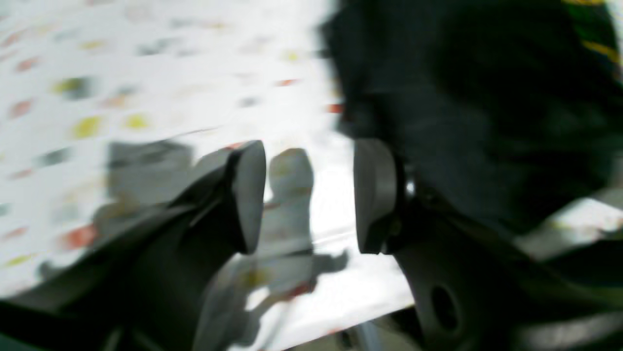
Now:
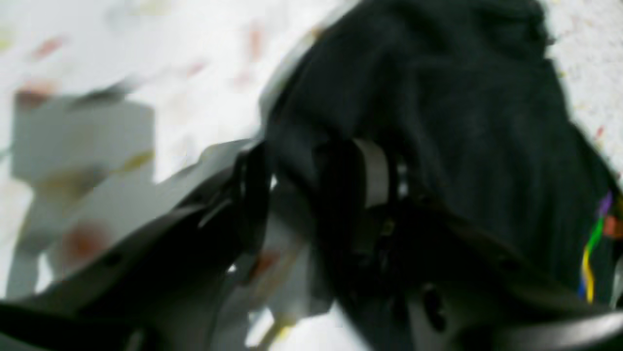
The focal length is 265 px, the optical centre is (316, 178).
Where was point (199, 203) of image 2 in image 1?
on the gripper
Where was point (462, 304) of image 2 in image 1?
on the gripper
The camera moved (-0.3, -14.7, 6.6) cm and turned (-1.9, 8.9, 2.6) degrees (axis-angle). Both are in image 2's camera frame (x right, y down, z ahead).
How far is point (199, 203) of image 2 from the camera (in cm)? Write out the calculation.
Same point in image 1: it moves with the camera, so can't triangulate
Depth ≈ 7.8 cm
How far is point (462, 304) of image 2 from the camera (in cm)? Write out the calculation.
Same point in image 1: it moves with the camera, so can't triangulate
Depth ≈ 6.3 cm
